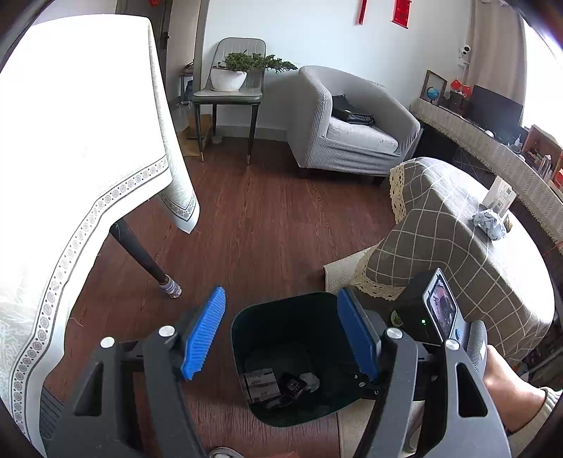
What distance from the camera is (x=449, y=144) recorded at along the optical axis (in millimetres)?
1295

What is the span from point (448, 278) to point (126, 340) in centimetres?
79.8

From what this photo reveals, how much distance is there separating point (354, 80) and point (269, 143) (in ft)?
2.717

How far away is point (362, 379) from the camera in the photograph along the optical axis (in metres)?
0.181

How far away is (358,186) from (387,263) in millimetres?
1064

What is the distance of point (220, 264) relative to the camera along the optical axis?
2.462 feet

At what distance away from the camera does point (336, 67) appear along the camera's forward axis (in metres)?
1.204

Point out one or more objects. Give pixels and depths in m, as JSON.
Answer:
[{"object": "tabletop", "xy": [440, 229], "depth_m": 0.248}]

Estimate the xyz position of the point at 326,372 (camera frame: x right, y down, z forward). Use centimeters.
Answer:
(12.0, 35.3, 46.2)

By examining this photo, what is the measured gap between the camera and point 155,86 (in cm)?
23.2

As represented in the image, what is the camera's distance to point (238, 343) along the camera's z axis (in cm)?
41.4

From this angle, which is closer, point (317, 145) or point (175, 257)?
point (175, 257)

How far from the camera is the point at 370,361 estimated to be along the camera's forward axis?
2.65 inches

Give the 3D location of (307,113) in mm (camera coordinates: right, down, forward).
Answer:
(139, -594, 954)

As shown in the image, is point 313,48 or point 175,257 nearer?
point 175,257

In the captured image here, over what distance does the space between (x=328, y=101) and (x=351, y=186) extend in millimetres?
577

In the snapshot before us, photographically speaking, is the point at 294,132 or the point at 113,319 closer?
the point at 113,319

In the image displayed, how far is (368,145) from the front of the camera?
1045 mm
